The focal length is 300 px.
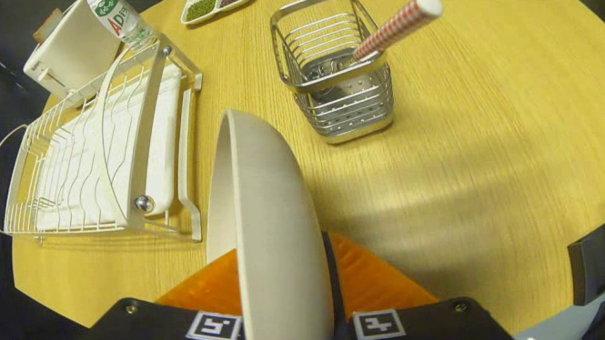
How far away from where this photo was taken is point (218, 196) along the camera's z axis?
0.218m

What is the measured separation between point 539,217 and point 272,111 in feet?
0.902

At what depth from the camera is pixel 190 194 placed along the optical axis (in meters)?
0.301

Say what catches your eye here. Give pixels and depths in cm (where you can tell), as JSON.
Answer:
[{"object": "wire basket", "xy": [334, 64]}, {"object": "yellow table", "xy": [511, 146], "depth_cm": 19.7}, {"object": "white dish rack", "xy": [102, 155], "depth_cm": 18.5}]

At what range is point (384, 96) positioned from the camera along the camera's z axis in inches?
8.20

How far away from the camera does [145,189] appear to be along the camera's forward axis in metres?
0.221

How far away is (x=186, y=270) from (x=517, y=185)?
0.301 metres

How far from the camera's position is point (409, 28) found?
0.377 ft

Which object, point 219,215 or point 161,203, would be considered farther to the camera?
point 161,203

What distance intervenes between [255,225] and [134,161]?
180 millimetres

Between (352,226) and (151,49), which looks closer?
(352,226)

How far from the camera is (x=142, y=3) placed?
2.036 ft

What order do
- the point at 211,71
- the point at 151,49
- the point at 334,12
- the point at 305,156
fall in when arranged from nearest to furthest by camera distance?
1. the point at 305,156
2. the point at 151,49
3. the point at 334,12
4. the point at 211,71

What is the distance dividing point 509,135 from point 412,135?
0.086 m

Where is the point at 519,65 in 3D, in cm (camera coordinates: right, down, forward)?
(21.0, -10.3, 21.3)

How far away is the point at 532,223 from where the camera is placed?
0.554ft

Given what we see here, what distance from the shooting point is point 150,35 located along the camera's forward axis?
0.455m

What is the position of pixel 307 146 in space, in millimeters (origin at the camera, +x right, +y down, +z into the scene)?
(4, -24, 272)
